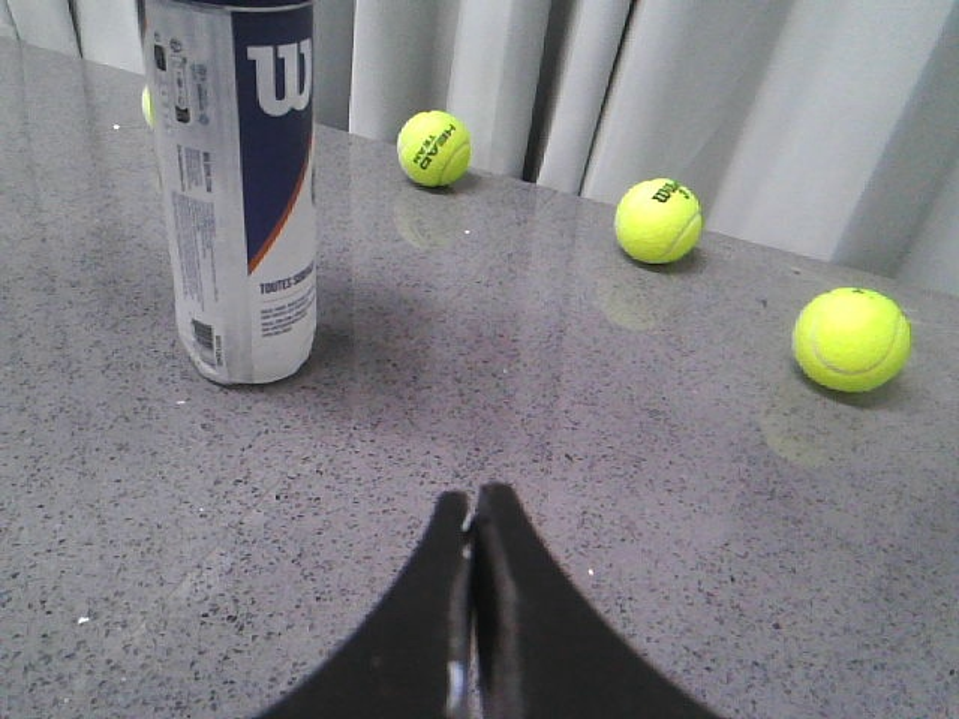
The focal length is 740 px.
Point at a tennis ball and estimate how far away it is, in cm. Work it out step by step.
Position in the image: (850, 333)
Opposite edges: (851, 288), (851, 391)
Span in the image = 391 - 288 = 103 px
Actual span ≈ 6.3 cm
Distance from the camera = focal length · actual span / span in the image = 740 · 6.3 / 103 = 45.3 cm
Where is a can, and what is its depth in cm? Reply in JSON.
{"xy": [228, 63], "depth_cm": 30.2}
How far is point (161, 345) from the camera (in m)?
0.433
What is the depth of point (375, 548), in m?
0.333
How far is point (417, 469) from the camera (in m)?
0.376
